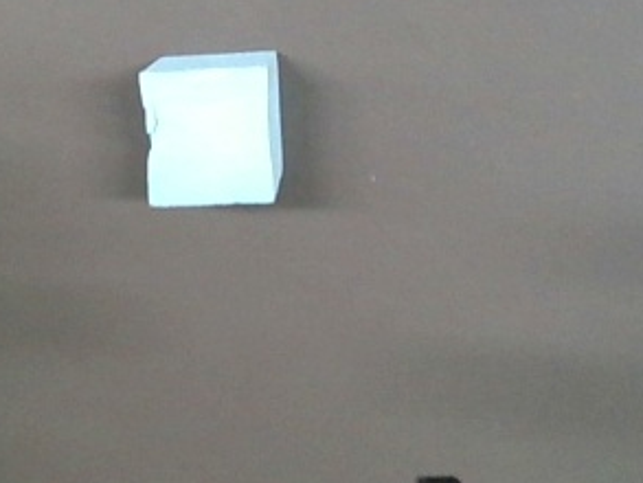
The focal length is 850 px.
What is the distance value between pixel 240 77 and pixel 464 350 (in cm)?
20.3

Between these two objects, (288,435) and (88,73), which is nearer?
(88,73)

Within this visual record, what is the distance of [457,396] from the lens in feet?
1.585

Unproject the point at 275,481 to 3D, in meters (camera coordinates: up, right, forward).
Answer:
(-0.139, -0.028, 0.499)

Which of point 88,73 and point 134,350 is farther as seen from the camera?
point 134,350

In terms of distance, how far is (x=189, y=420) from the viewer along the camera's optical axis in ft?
1.589

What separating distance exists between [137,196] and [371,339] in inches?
5.83

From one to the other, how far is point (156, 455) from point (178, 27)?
0.806ft

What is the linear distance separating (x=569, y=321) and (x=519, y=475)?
0.097 m

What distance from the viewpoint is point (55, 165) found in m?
0.432

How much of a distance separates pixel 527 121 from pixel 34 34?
249mm

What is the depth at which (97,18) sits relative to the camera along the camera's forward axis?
407mm

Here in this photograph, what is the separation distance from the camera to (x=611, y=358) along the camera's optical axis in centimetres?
47.8

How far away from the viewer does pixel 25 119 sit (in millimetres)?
423

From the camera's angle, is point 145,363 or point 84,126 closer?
point 84,126

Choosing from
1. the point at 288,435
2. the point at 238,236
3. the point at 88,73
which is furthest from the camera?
the point at 288,435

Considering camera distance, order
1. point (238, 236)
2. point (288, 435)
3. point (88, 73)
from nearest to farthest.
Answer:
point (88, 73), point (238, 236), point (288, 435)

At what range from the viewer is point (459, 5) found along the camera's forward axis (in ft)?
1.352

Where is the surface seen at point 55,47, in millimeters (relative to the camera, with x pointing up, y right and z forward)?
(98, -134, 411)

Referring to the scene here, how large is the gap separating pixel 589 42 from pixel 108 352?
29.6cm

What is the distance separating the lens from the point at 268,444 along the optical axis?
491mm

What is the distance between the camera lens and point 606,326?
1.545 ft

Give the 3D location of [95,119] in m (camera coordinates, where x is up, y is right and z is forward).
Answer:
(0.063, -0.116, 0.424)
